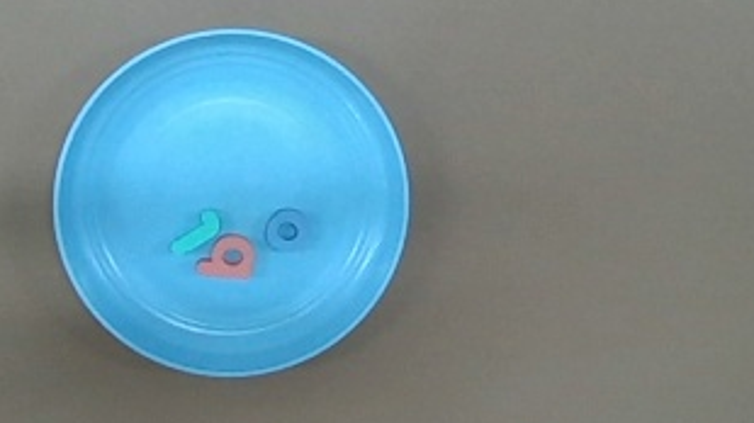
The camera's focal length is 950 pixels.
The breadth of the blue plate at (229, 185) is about 8 inches.
